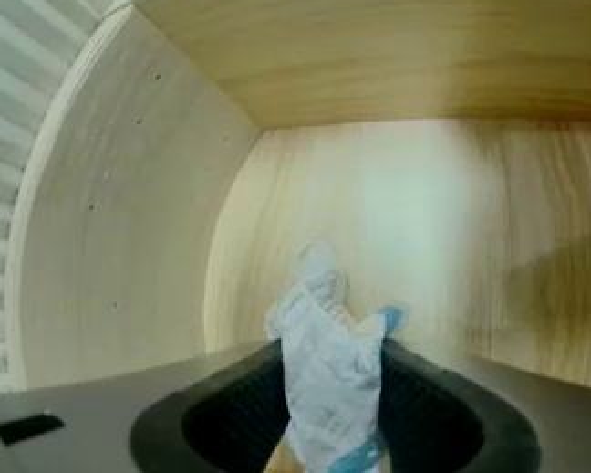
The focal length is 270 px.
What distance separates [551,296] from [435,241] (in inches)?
2.37

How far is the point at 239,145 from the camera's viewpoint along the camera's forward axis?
0.149 meters

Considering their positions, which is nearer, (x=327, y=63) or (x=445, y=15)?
(x=445, y=15)

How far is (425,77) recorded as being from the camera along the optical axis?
0.293 feet

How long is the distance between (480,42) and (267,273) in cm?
13.9

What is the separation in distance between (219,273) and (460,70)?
0.157m

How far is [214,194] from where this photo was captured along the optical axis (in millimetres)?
153

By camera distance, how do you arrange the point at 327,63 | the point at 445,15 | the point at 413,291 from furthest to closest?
the point at 413,291
the point at 327,63
the point at 445,15

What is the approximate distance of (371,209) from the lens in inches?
4.98

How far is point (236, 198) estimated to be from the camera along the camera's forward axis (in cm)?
16.0

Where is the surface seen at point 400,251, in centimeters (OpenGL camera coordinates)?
(4.8, -0.7, -12.0)

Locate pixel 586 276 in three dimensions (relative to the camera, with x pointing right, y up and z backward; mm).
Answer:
(129, -22, -84)

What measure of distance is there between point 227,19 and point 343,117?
0.074 meters

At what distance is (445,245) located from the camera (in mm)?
112

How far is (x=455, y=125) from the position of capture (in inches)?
4.41

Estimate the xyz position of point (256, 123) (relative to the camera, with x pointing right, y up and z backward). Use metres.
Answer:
(-0.023, 0.063, -0.146)

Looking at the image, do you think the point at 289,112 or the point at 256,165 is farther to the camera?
the point at 256,165

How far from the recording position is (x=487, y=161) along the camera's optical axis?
10.6 cm

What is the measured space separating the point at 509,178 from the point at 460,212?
0.097 feet

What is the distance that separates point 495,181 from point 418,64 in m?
0.065

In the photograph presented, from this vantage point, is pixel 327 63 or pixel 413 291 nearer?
pixel 327 63

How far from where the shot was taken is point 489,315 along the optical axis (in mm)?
102

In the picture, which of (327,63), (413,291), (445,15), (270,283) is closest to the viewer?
(445,15)
